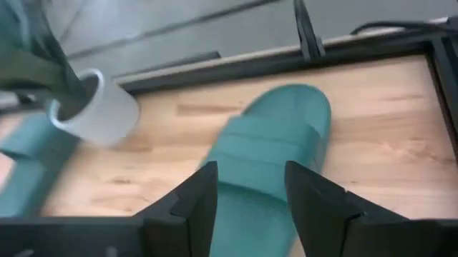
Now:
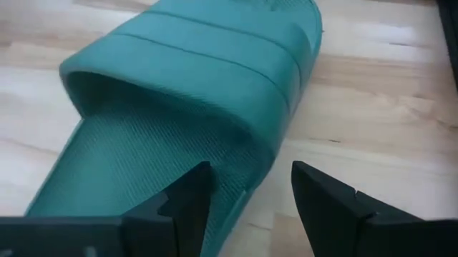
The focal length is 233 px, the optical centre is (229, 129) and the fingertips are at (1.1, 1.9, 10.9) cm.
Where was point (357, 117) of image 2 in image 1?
[367, 163]
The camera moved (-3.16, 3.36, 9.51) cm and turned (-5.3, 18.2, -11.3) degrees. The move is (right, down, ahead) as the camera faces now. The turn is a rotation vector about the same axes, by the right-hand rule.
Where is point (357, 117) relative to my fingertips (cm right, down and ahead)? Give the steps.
In image 1: (367, 163)
Lens distortion: small
Without the rotation = (367, 163) rotated by (5.3, -18.2, 11.3) degrees = (274, 155)
Parallax in x = 274 - 357 = -83 px
Pixels from centre = 274 - 229 = 45 px
Depth = (focal length * move right - pixels from centre * move ahead) / parallax = (233 * (-3.16) - 45 * 9.51) / (-83) = (-736.28 - 427.95) / (-83) = -1164.23 / (-83) = 14.0 cm
Right of the camera = (x - centre x) * depth / focal length = (357 - 229) * 14.0 / 233 = 7.7 cm
Down from the camera = (y - centre y) * depth / focal length = (117 - 129) * 14.0 / 233 = -0.7 cm
Offset = (right, down, depth) - fingertips = (7.7, -0.7, 14.0) - (1.1, 1.9, 10.9) = (6.6, -2.6, 3.1) cm
Between the fingers? no
